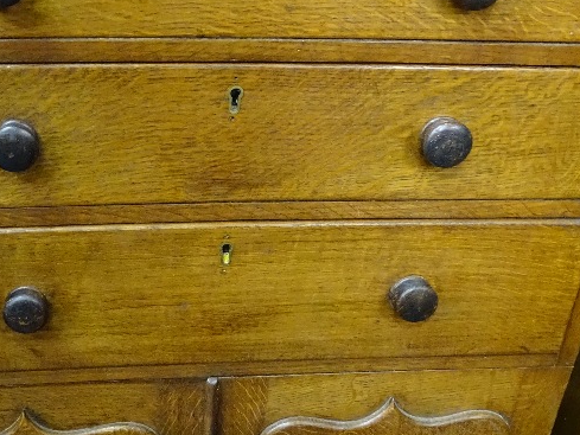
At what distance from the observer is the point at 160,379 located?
33.5 inches

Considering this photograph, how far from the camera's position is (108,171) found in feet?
2.40

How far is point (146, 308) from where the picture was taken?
2.64 ft

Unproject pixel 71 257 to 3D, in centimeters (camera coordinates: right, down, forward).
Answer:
(-21, 4, 76)

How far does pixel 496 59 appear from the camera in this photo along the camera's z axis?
0.78 meters

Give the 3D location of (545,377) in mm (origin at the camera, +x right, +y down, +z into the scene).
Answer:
(289, 186, 965)

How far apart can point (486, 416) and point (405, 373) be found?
0.39ft

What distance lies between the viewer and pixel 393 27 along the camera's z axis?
2.44 ft

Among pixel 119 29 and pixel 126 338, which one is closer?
pixel 119 29

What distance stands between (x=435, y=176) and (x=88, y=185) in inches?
13.4

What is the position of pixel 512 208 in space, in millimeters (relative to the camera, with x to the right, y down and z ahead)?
(222, -8, 853)

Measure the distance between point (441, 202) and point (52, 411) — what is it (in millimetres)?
465

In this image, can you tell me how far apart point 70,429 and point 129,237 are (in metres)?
0.25

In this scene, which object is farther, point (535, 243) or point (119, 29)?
point (535, 243)

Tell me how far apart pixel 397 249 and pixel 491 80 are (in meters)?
0.19

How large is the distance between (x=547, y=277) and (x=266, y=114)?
365 mm

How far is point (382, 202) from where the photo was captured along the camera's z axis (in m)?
0.82

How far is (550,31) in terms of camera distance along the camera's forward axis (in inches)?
30.6

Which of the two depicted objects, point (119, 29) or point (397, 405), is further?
point (397, 405)

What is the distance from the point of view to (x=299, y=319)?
33.7 inches

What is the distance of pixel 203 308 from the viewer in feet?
2.69
